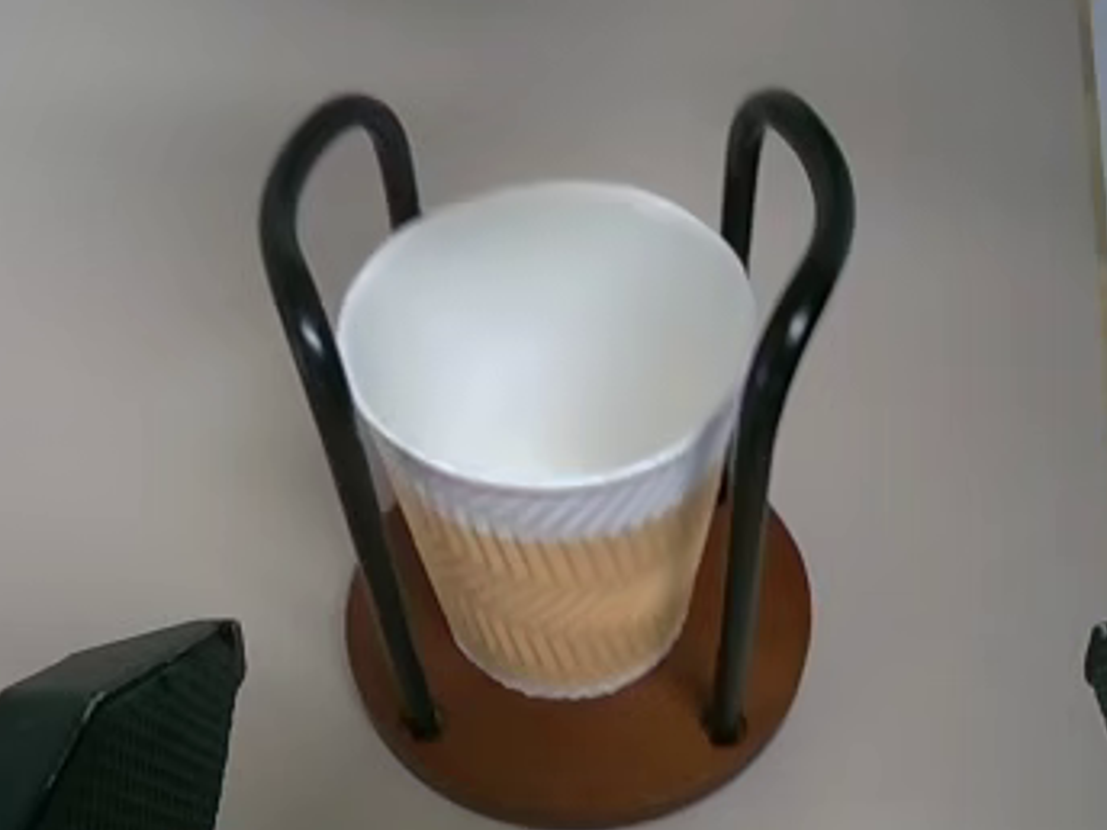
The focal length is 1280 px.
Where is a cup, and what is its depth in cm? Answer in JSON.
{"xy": [545, 336], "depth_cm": 23.2}
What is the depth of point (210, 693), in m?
0.10
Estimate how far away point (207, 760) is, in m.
0.10
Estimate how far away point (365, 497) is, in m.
0.21
